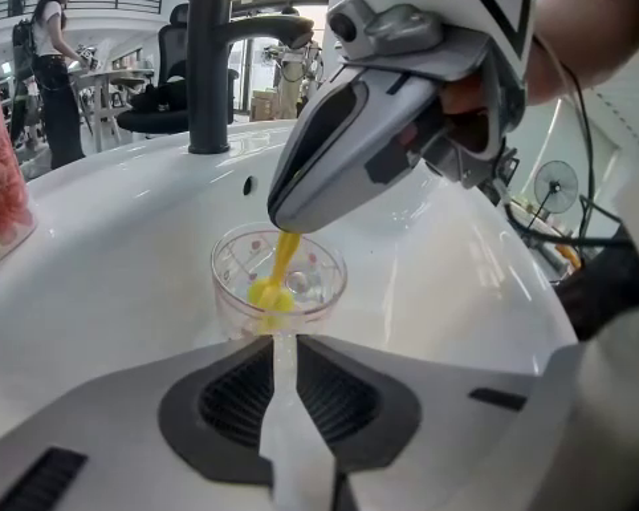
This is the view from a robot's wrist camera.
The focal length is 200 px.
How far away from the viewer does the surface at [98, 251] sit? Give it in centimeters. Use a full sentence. Along the camera's viewing axis, the surface at [98, 251] is 6.5 cm out.
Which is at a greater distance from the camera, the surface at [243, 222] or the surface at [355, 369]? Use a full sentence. Looking at the surface at [243, 222] and the surface at [355, 369], the one further back is the surface at [243, 222].
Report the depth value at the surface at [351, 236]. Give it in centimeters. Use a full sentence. The distance from the camera to the surface at [351, 236] comes out to 30.2 cm.
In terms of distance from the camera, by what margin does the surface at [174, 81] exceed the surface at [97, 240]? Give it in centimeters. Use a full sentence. Along the optical axis, the surface at [174, 81] is offset behind the surface at [97, 240] by 53.8 cm.
